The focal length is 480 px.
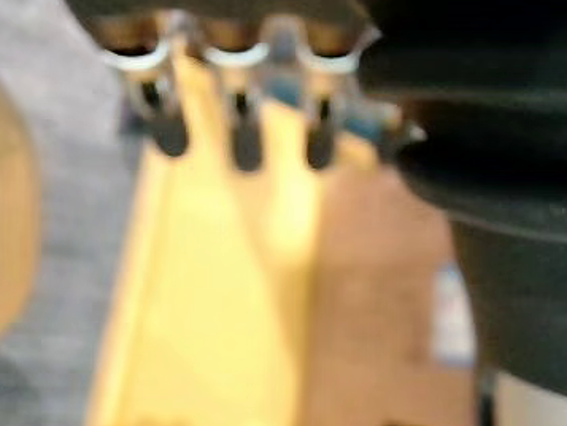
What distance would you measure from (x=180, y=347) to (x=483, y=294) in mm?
320

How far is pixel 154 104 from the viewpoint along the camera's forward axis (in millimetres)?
149

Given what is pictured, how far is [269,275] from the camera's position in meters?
0.416

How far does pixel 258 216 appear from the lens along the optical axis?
0.416 metres

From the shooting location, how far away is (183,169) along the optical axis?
38.2 cm

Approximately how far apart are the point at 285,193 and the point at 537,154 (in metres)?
0.376

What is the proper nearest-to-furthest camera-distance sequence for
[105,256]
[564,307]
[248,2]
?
[564,307] < [248,2] < [105,256]

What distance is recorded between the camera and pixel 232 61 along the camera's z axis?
5.61 inches

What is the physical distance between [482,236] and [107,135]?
0.534 metres

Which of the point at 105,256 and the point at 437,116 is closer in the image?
the point at 437,116

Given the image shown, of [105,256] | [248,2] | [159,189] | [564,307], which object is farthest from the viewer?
[105,256]

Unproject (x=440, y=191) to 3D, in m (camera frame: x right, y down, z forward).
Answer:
(0.022, -0.003, 0.068)

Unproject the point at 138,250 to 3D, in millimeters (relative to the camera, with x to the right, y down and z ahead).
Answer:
(-109, 28, 356)

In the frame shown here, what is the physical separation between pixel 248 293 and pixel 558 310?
347mm

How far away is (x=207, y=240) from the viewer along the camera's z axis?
1.264 ft

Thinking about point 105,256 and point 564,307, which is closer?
point 564,307

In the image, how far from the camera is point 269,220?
1.387 ft

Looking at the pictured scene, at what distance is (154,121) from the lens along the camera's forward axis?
15.9 cm

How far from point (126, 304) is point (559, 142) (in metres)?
0.332

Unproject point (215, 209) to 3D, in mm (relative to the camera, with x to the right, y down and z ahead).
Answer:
(-56, -3, 394)

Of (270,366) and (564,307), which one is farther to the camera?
(270,366)

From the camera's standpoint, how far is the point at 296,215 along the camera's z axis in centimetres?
43.8

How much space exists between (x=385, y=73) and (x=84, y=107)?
0.530m
